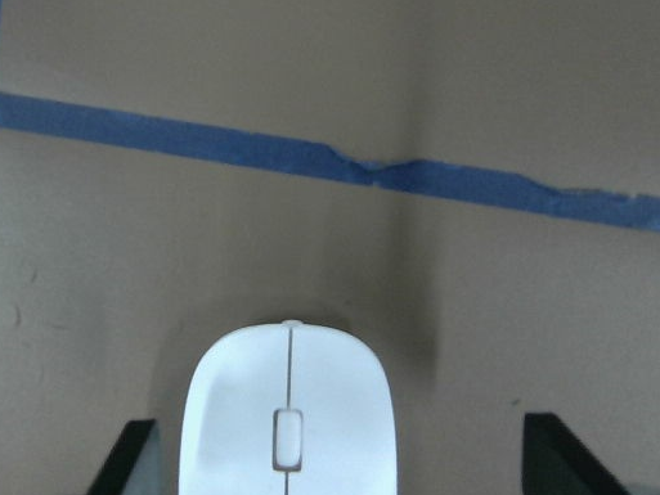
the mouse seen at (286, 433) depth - 15.4 cm
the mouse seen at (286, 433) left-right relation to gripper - Left
